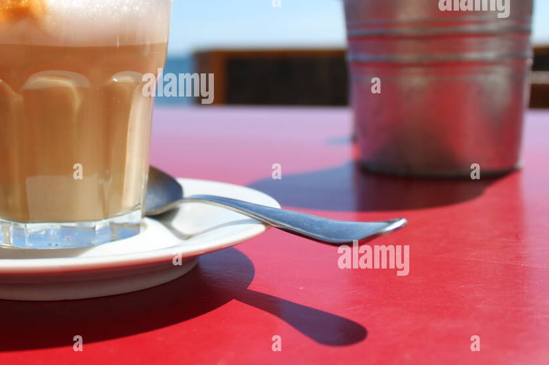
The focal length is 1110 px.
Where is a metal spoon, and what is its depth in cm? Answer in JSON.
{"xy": [273, 216], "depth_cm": 36.2}
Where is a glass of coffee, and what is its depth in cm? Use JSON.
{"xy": [57, 101], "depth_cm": 39.8}
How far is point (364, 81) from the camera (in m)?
0.563
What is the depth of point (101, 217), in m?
0.393
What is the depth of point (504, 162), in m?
0.537
